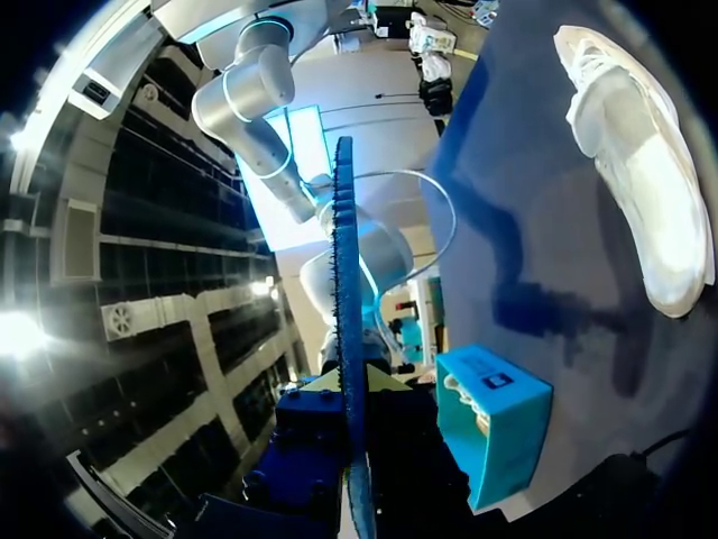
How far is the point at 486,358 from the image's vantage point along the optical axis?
0.509 metres

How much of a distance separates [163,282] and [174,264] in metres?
0.416

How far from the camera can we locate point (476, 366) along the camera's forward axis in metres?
0.484

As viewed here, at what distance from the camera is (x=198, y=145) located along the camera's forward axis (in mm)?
3657

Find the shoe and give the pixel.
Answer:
(640, 168)

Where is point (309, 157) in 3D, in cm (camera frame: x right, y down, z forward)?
(-33.0, -81.0, 147.7)

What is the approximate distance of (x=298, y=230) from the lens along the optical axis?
70.94 inches

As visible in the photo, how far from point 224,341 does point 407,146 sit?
15.124 feet

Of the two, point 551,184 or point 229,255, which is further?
point 229,255

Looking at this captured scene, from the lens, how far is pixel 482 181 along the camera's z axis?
0.460m

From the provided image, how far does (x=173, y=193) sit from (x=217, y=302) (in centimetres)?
233.8

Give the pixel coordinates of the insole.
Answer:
(342, 282)

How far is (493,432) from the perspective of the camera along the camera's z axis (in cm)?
27.4

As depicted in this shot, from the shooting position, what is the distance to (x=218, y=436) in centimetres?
313.5

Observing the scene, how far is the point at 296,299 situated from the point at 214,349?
112.63 inches

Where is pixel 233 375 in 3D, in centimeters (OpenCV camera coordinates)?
(-254.3, 208.0, 412.6)

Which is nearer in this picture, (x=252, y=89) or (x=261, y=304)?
(x=252, y=89)

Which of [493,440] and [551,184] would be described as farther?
[493,440]

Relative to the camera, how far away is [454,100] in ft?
5.356
